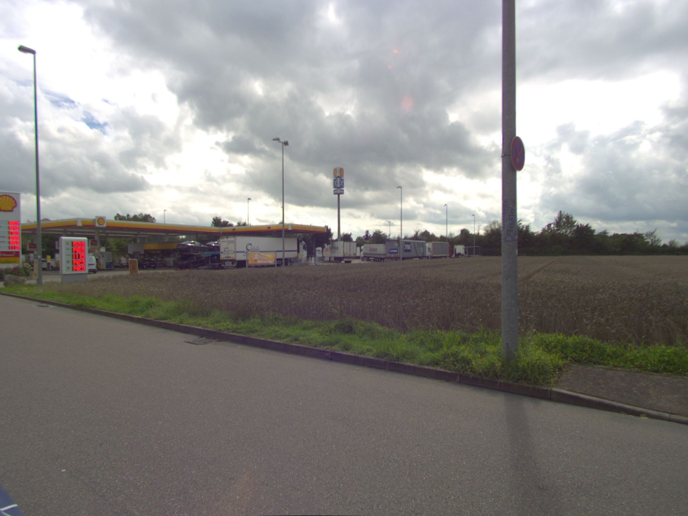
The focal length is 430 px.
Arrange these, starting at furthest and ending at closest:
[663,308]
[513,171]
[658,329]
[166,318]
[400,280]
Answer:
[400,280]
[166,318]
[663,308]
[658,329]
[513,171]

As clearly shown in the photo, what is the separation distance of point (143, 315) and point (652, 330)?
406 inches

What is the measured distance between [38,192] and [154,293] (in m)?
13.7

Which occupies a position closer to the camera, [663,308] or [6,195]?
[663,308]

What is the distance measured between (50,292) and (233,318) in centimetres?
1256

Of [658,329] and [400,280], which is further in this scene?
[400,280]

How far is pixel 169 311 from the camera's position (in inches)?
416

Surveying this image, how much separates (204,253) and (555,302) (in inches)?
1973

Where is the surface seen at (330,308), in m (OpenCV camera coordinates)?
(-0.30, 1.04, 9.15)

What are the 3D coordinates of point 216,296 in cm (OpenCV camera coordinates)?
(-344, 102, 1135)

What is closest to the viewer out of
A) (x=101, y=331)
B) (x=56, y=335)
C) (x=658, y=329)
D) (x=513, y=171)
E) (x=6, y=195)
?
(x=513, y=171)

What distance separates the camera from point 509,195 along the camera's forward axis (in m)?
5.38

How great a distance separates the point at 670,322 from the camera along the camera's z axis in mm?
5728

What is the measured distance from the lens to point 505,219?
18.0 ft

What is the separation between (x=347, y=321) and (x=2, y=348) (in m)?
6.07

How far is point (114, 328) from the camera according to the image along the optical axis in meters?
9.47

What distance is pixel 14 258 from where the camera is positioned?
113ft

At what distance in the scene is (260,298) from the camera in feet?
33.8

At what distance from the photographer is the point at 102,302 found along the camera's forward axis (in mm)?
13218

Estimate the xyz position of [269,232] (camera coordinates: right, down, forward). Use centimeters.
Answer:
(-1112, -367, 6285)

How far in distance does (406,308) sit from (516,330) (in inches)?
92.9

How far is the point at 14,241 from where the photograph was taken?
34355 millimetres

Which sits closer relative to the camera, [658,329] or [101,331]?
[658,329]
